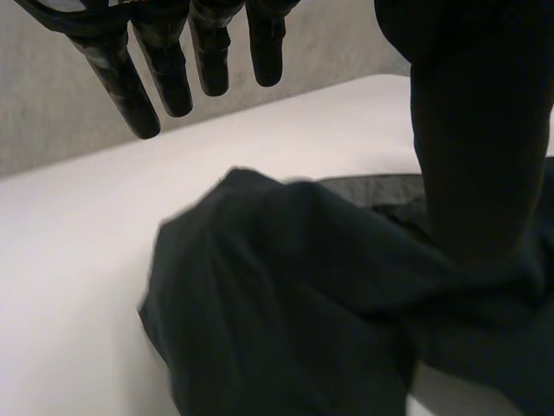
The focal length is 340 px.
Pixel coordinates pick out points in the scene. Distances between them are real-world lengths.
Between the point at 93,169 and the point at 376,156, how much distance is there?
486 millimetres

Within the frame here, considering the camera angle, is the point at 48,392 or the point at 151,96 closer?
the point at 48,392

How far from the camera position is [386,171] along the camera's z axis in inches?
18.25

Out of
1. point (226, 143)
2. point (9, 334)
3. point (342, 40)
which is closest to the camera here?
point (9, 334)

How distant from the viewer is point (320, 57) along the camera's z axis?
856 mm

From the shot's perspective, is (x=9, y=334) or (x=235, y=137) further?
(x=235, y=137)

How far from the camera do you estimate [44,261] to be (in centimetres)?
38.6

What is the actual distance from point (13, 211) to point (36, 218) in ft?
0.20

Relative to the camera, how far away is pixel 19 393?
0.25m

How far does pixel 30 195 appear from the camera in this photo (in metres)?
0.54

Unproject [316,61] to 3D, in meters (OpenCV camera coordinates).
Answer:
(0.097, -0.375, 0.853)

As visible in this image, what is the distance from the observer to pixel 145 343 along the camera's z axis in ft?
0.90

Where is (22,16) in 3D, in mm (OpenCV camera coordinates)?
(-407, -308, 537)

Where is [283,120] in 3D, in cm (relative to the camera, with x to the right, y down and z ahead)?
(1.2, -18.5, 69.9)

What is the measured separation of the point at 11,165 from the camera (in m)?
0.61

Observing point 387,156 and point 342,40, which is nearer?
point 387,156

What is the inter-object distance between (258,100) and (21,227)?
21.65 inches

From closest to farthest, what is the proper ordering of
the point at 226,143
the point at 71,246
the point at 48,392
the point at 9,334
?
the point at 48,392
the point at 9,334
the point at 71,246
the point at 226,143

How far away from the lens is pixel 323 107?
0.75 metres

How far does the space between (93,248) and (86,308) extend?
102 mm

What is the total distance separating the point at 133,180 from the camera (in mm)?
543

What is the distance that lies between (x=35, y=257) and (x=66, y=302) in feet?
0.36

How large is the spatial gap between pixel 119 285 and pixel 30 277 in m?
0.11
